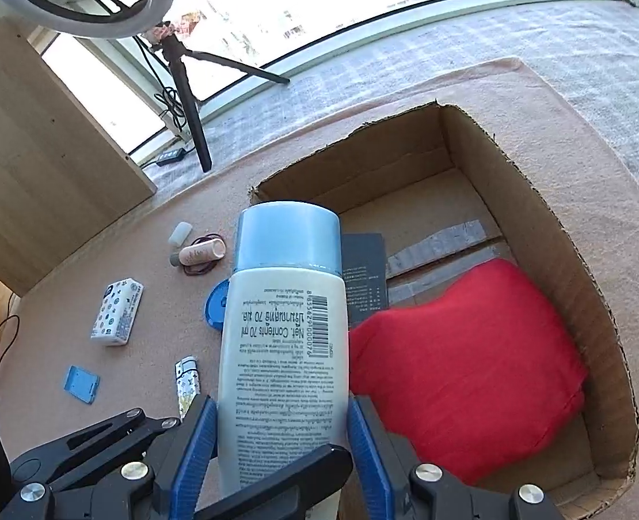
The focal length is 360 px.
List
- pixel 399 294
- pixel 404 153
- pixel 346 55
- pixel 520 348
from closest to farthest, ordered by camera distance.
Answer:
pixel 520 348
pixel 399 294
pixel 404 153
pixel 346 55

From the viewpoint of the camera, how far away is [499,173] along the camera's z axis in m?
0.201

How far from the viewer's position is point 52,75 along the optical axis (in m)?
0.354

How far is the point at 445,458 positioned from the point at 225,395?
97 mm

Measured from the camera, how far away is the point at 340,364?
11.9 centimetres

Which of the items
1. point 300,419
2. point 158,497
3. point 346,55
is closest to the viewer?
point 158,497

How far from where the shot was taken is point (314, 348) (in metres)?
0.116

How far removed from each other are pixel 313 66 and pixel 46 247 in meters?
0.606

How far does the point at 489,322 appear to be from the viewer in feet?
0.499

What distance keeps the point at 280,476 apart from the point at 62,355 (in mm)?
502

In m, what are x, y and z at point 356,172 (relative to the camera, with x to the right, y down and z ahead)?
(0.030, -0.069, 0.274)

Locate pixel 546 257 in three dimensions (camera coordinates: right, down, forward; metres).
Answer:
(0.128, -0.006, 0.170)

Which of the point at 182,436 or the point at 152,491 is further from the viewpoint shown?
the point at 182,436

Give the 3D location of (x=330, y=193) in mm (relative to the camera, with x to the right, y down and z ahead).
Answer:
(9, -54, 286)

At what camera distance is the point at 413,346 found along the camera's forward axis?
168 millimetres

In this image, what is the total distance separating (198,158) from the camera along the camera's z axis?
45.9 cm

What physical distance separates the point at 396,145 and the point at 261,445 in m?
0.231

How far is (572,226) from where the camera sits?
0.686ft

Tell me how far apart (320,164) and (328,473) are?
0.725 ft

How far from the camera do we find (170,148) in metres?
0.578

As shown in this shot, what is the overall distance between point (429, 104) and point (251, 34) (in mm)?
404

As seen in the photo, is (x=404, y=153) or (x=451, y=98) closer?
(x=404, y=153)
